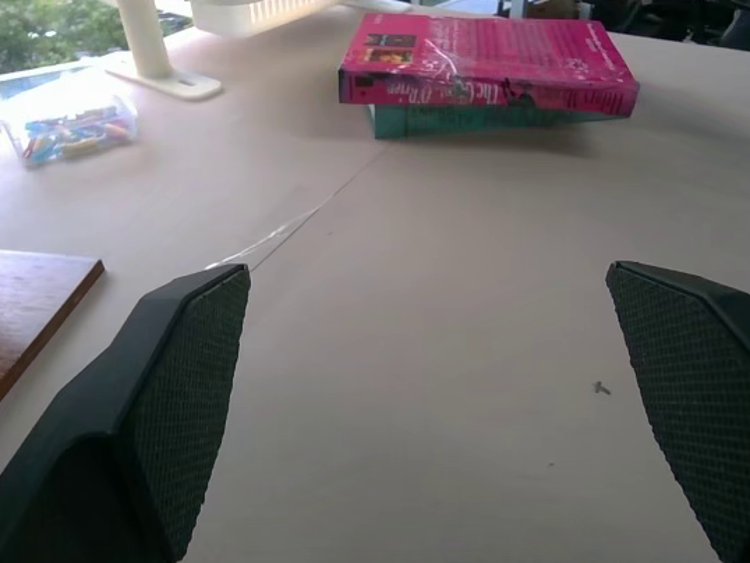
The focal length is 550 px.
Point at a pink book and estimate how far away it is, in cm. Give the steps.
Location: (407, 59)
Endpoints: (345, 56), (628, 69)
Size in the image = sqrt((628 - 345)**2 + (69 - 56)**2) = 283 px
Actual size ~ 23.0 cm
Distance from the camera = focal length * actual size / size in the image = 550 * 23.0 / 283 = 44.7 cm
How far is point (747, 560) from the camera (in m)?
0.07
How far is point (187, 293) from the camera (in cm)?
8.0
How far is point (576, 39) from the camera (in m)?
0.49
